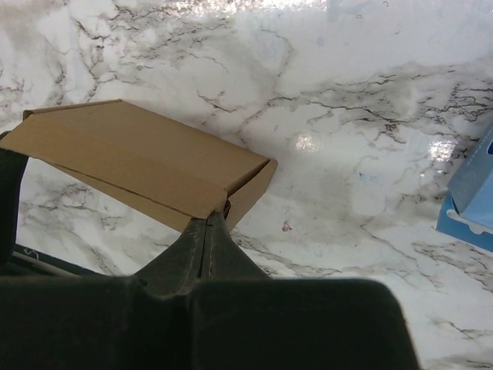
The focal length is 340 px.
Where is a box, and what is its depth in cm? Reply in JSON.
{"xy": [165, 168], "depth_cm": 17.0}
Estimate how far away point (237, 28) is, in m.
0.20
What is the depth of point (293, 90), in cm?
20.1
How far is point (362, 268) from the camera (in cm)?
22.6
